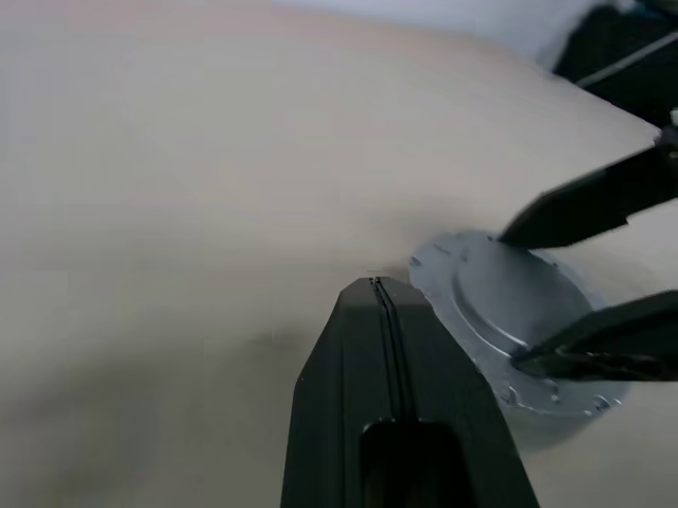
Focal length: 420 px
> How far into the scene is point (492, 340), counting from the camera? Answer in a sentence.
In camera coordinates, point (492, 340) has a depth of 15.0 cm.
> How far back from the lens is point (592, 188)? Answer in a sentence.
The range from the camera to point (592, 188) is 17.0 cm.
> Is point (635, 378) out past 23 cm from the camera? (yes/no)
No
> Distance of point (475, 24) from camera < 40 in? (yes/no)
Yes
